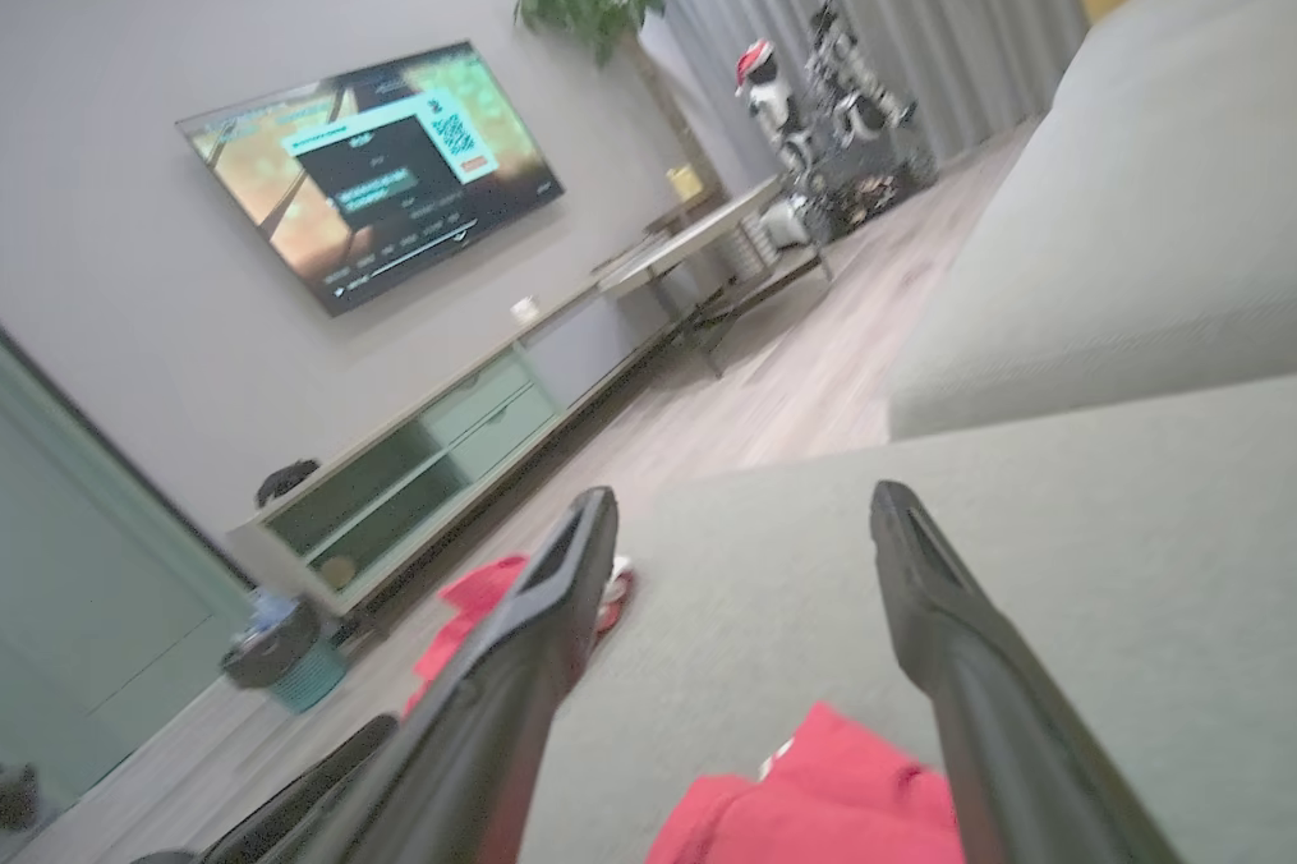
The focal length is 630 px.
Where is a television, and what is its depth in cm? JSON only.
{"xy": [380, 162], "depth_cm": 232.6}
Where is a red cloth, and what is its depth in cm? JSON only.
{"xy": [754, 817], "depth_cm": 18.6}
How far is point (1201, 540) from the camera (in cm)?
23.3
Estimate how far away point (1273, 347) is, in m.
0.403
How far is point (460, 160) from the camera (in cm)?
254.7
